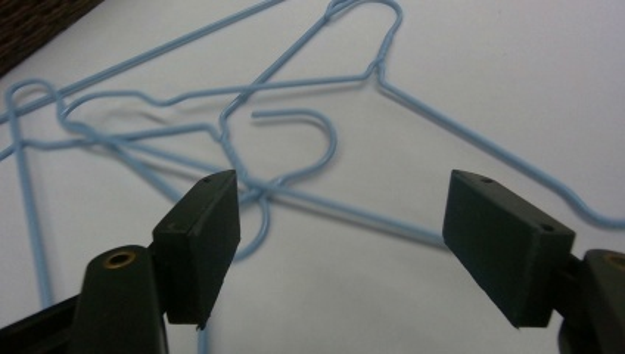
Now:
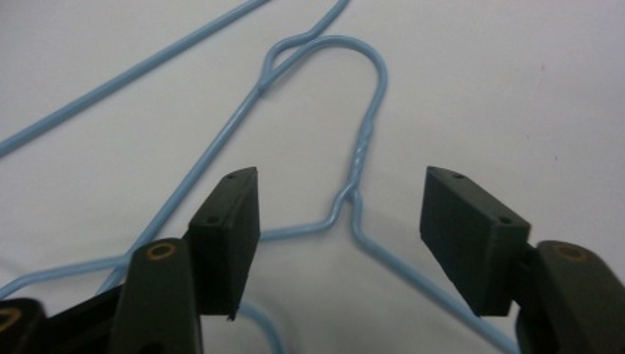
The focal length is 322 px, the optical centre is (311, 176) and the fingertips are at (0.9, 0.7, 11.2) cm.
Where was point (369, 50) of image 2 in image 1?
[392, 3]
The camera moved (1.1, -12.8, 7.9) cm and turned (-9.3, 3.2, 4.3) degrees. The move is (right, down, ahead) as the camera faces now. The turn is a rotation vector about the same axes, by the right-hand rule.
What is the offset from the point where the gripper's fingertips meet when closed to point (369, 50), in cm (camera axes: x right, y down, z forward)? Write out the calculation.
Same point in image 1: (392, 3)
Lens distortion: small
Corrected for the turn = (392, 3) rotated by (9.3, -3.2, -4.3) degrees = (365, -75)
Parallax in y = -75 − 50 = -125 px
Pixels from centre = -75 − 176 = -251 px
Depth = (focal length × move down − pixels from centre × move ahead) ÷ parallax = (322 × (-12.8) − (-251) × 7.9) ÷ (-125) = (-4121.6 − (-1982.9)) ÷ (-125) = -2138.7 ÷ (-125) = 17.1 cm
Right of the camera = (x − centre x) × depth ÷ focal length = (369 − 311) × 17.1 ÷ 322 = 3.1 cm
Down from the camera = (y − centre y) × depth ÷ focal length = (50 − 176) × 17.1 ÷ 322 = -6.7 cm
Offset = (right, down, depth) − fingertips = (3.1, -6.7, 17.1) − (0.9, 0.7, 11.2) = (2.2, -7.4, 5.9) cm
Between the fingers? no
